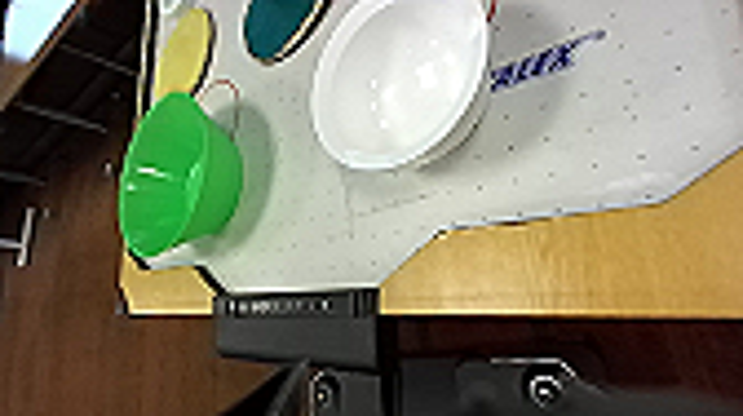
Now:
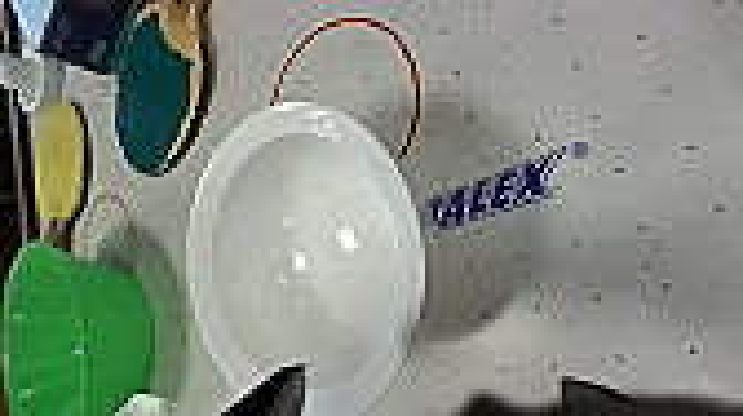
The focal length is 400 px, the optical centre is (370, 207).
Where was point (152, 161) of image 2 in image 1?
[269, 51]
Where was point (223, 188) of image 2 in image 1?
[350, 36]
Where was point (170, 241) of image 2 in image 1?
[271, 112]
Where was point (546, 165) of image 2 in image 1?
[574, 46]
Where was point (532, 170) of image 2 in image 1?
[564, 49]
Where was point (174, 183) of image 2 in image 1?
[284, 70]
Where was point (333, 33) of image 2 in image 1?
out of view
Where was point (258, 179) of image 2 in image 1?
[373, 37]
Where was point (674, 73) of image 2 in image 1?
out of view
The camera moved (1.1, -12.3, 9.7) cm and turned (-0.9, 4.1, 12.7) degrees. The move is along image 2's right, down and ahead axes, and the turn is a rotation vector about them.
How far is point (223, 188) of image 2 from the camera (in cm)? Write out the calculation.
In image 1: (350, 36)
Lens distortion: small
Without the rotation = (350, 36) rotated by (0.9, -4.1, -12.7) degrees = (283, 39)
Parallax in y = 39 - 188 = -149 px
Pixels from centre = 39 - 207 = -168 px
Depth = (focal length * move down - pixels from centre * move ahead) / parallax = (400 * (-12.3) - (-168) * 9.7) / (-149) = (-4920 - (-1629.6)) / (-149) = -3290.4 / (-149) = 22.1 cm
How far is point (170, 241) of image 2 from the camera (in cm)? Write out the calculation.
In image 1: (271, 112)
Lens distortion: small
Without the rotation = (271, 112) rotated by (0.9, -4.1, -12.7) degrees = (220, 131)
Parallax in y = 131 - 241 = -110 px
Pixels from centre = 131 - 207 = -76 px
Depth = (focal length * move down - pixels from centre * move ahead) / parallax = (400 * (-12.3) - (-76) * 9.7) / (-110) = (-4920 - (-737.2)) / (-110) = -4182.8 / (-110) = 38.0 cm
